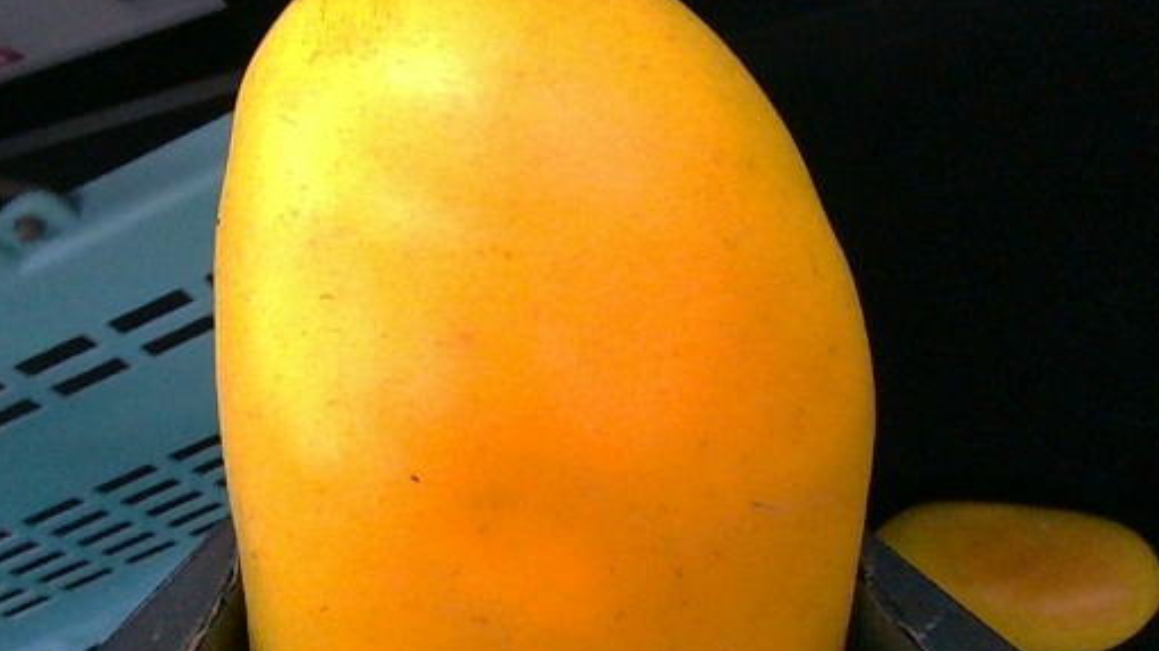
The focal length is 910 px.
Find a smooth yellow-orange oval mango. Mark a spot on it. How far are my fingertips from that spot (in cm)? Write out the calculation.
Where the fingertips would meet: at (536, 533), depth: about 10.0 cm
Smooth yellow-orange oval mango: at (531, 409), depth: about 6.5 cm
Forward = object depth - fingertip depth = 6.5 - 10.0 = -3.5 cm
Right of the fingertips: about -0.3 cm
Down from the fingertips: about -1.7 cm
Straight-line distance = sqrt(forward^2 + right^2 + down^2) = sqrt((-3.5)^2 + (-0.3)^2 + (-1.7)^2) = 3.9 cm
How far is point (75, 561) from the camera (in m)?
0.334
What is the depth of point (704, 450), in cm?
6.7
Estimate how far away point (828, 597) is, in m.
0.075
